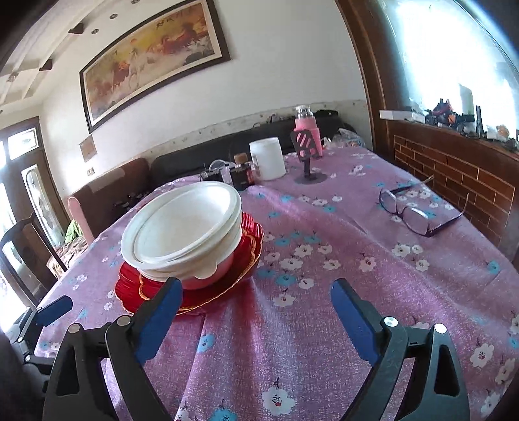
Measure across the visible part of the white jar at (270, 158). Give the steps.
Actual span ~ 8.4 cm
Endpoints: (252, 162), (282, 156)
Span in the image = sqrt((282 - 252)**2 + (162 - 156)**2) = 31 px
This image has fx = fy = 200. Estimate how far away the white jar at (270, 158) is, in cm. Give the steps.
Depth = focal length * actual span / span in the image = 200 * 8.4 / 31 = 54.2 cm
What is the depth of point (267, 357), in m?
0.14
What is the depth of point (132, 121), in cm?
164.3
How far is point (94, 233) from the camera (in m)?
1.15
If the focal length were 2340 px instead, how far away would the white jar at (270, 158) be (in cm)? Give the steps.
Depth = focal length * actual span / span in the image = 2340 * 8.4 / 31 = 634.1 cm
